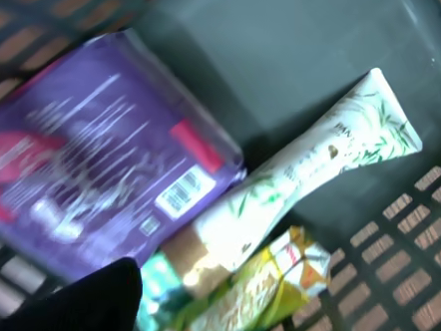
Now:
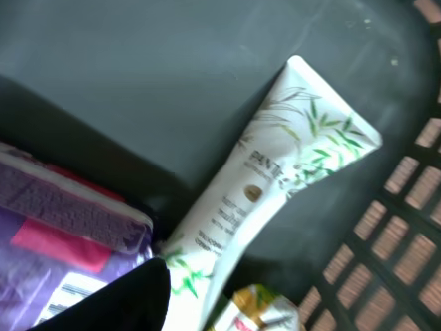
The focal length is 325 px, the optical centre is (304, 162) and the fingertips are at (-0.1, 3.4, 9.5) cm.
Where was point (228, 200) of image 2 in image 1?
[314, 150]
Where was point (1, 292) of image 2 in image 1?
[150, 164]
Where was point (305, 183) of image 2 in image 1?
[359, 163]
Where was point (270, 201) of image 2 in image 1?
[334, 166]
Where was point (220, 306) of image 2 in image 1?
[277, 233]
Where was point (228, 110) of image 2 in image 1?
[318, 93]
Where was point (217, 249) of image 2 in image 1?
[297, 182]
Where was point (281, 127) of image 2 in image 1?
[361, 112]
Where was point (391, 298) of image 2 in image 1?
[409, 257]
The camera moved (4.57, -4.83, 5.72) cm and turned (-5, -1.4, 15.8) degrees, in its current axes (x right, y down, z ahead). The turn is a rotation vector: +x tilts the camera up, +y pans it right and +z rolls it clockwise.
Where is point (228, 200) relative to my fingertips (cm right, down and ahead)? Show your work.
In image 1: (314, 150)
Lens distortion: small
Without the rotation = (314, 150) rotated by (5, 1.4, -15.8) degrees = (314, 118)
Disparity in x = 314 - 228 = 86 px
Pixels from centre = 314 - 304 = 10 px
Depth = (focal length * move right - pixels from centre * move ahead) / disparity = (325 * 4.57 - 10 * 5.72) / 86 = (1485.25 - 57.2) / 86 = 1428.05 / 86 = 16.6 cm
Right of the camera = (x - centre x) * depth / focal length = (228 - 304) * 16.6 / 325 = -3.9 cm
Down from the camera = (y - centre y) * depth / focal length = (200 - 162) * 16.6 / 325 = 1.9 cm
Offset = (right, down, depth) - fingertips = (-3.9, 1.9, 16.6) - (-0.1, 3.4, 9.5) = (-3.8, -1.5, 7.1) cm
If I closed now, would that point be between the fingertips? no
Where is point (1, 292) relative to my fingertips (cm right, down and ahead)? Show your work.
In image 1: (150, 164)
Lens distortion: small
Without the rotation = (150, 164) rotated by (5, 1.4, -15.8) degrees = (162, 176)
Disparity in x = 162 - 1 = 161 px
Pixels from centre = 162 - 304 = -142 px
Depth = (focal length * move right - pixels from centre * move ahead) / disparity = (325 * 4.57 - (-142) * 5.72) / 161 = (1485.25 - (-812.24)) / 161 = 2297.49 / 161 = 14.3 cm
Right of the camera ≈ -13.5 cm
Down from the camera ≈ 5.8 cm
Offset = (right, down, depth) - fingertips = (-13.5, 5.8, 14.3) - (-0.1, 3.4, 9.5) = (-13.4, 2.4, 4.8) cm
If I closed now, would that point be between the fingertips? no
